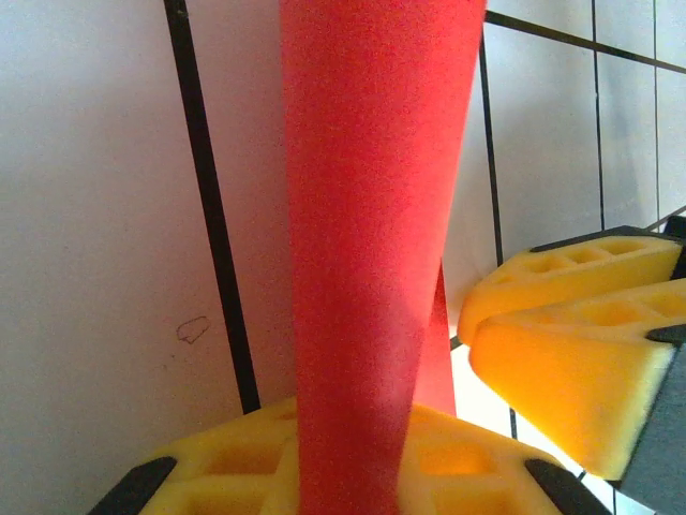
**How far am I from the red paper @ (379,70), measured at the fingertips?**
approx. 76 mm

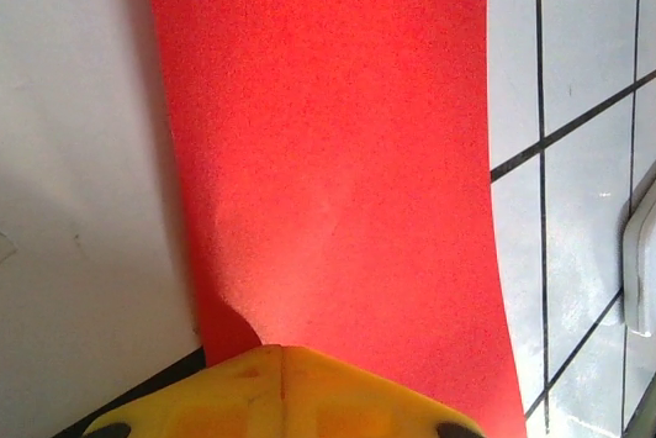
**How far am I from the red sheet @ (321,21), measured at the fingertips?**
approx. 66 mm

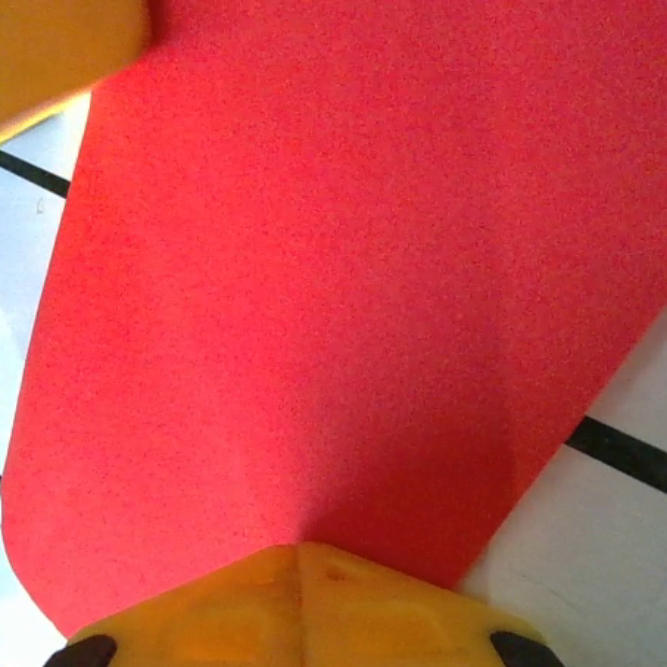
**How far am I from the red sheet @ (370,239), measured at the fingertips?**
approx. 55 mm

